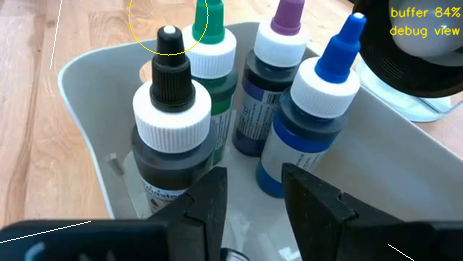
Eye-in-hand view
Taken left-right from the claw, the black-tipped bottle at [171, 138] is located 32 mm to the left.
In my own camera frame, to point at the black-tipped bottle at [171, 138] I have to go up.
